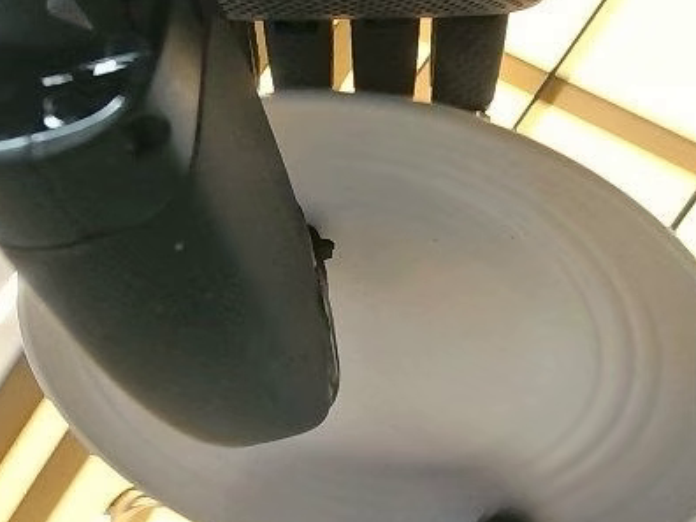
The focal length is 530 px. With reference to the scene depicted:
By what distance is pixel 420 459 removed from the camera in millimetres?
178

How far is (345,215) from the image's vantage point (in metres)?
0.129

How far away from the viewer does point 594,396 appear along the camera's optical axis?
0.493ft

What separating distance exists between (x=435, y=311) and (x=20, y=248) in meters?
0.113

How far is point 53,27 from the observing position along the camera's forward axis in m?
0.046

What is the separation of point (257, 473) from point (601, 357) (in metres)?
0.124

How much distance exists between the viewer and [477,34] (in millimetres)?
108

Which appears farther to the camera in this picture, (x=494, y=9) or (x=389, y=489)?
(x=389, y=489)

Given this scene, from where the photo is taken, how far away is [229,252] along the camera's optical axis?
0.061m

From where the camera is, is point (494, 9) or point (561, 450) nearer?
point (494, 9)

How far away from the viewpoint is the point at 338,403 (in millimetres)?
174

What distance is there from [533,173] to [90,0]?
81 mm

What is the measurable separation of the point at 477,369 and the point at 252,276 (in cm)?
10.9

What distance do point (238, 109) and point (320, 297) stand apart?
43mm

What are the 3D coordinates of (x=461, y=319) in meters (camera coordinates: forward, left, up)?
(0.150, -0.031, -0.016)

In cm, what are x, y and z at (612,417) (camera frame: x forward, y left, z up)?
(15.0, -7.1, -4.2)

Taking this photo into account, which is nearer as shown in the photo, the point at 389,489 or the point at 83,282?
the point at 83,282

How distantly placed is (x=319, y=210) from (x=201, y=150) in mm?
76

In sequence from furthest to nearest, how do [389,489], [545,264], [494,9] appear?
[389,489]
[545,264]
[494,9]

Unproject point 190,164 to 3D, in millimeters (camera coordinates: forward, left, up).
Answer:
(52, 16, 10)

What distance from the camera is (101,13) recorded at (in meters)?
0.046

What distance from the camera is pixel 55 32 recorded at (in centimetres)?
4.7

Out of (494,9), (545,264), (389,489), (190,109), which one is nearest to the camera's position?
(190,109)
